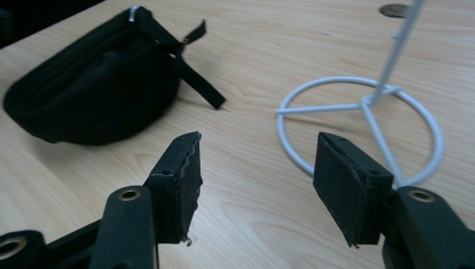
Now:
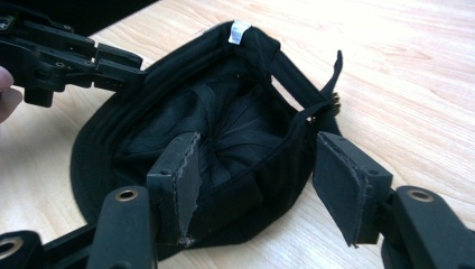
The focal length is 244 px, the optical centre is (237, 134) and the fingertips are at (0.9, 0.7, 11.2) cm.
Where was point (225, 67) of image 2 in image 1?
[134, 43]
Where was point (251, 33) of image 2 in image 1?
[140, 11]
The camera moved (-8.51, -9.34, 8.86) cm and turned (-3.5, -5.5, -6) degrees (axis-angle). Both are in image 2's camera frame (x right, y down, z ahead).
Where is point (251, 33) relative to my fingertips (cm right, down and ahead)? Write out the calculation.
Match in image 1: (140, 11)
Lens distortion: small
With the camera's turn undone = (140, 11) rotated by (3.5, 5.5, 6) degrees = (177, -13)
Disparity in x = 177 - 251 = -74 px
Pixels from centre = 177 - 237 = -60 px
Depth = (focal length * move right - pixels from centre * move ahead) / disparity = (244 * (-8.51) - (-60) * 8.86) / (-74) = (-2076.44 - (-531.6)) / (-74) = -1544.84 / (-74) = 20.9 cm
Right of the camera = (x - centre x) * depth / focal length = (251 - 237) * 20.9 / 244 = 1.2 cm
Down from the camera = (y - centre y) * depth / focal length = (33 - 134) * 20.9 / 244 = -8.7 cm
From the fingertips = (right, down, depth) - fingertips = (1.2, -8.7, 20.9) - (0.9, 0.7, 11.2) = (0.3, -9.4, 9.7) cm
Would the fingertips close on that exact spot? no
